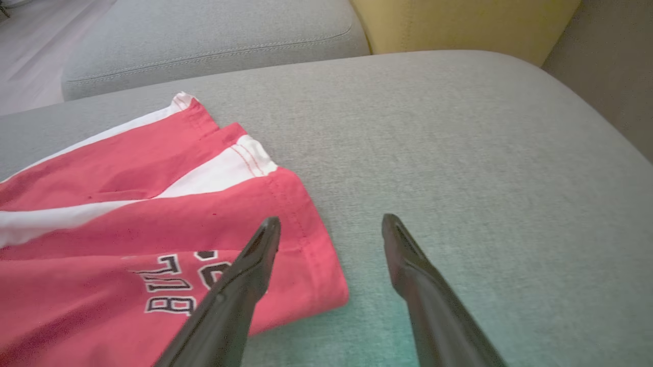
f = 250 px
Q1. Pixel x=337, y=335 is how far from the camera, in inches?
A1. About 4.9in

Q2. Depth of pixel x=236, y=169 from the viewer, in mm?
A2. About 175mm

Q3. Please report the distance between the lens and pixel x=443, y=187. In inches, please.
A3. About 6.7in

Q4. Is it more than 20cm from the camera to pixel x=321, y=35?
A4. Yes

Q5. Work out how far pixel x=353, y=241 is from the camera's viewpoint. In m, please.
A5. About 0.150m

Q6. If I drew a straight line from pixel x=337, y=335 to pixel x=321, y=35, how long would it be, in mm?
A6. About 448mm

